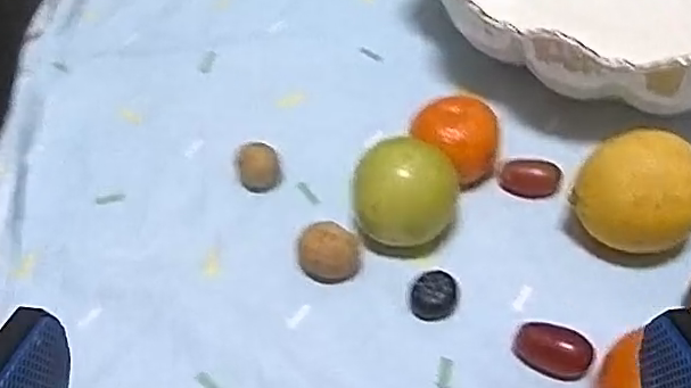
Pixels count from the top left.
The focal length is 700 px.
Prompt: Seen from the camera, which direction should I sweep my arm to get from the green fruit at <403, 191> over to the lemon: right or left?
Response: right

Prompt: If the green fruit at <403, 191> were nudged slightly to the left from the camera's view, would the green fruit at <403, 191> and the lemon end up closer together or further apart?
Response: further apart

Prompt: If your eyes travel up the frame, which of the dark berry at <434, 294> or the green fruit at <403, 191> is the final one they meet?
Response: the green fruit

